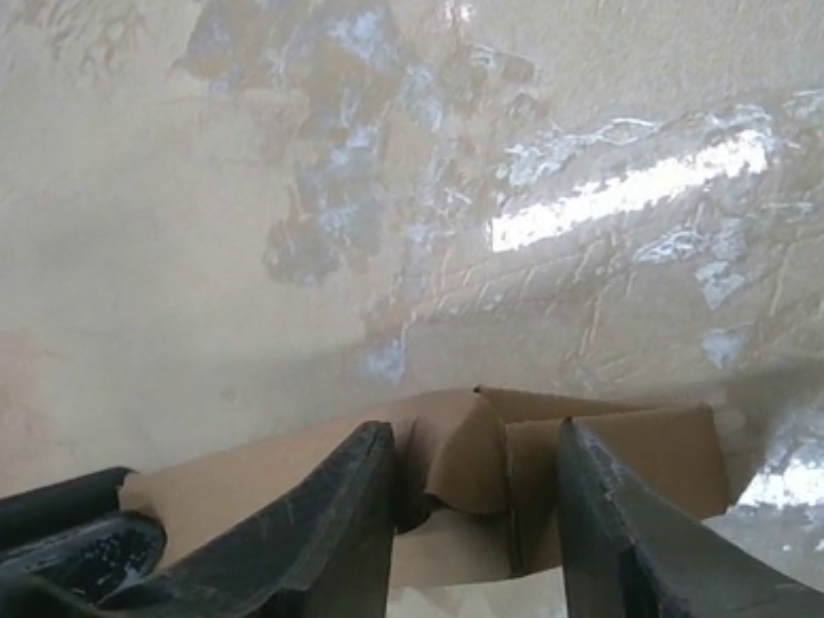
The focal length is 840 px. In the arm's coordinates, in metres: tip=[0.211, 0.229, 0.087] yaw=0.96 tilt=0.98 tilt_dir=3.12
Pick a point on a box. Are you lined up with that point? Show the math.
Box: pixel (648, 455)
Going straight down, the gripper lands at: (476, 444)
Error right in the picture ≈ 0.013 m
Error up in the picture ≈ -0.008 m
Picture right, in the arm's axes = (cos(yaw), sin(yaw)) = (cos(0.96), sin(0.96)) = (0.574, 0.819)
Picture up, in the arm's axes = (-sin(yaw), cos(yaw)) = (-0.819, 0.574)
Move = error right · picture right + error up · picture up = 0.013 · (0.574, 0.819) + (-0.008) · (-0.819, 0.574) = (0.014, 0.006) m
Goal = tip + move = (0.211, 0.229) + (0.014, 0.006) = (0.225, 0.235) m
Length of the move = √(0.014² + 0.006²) = 0.015 m
Lined up (within 0.02 m)? 0.015 < 0.02, so yes
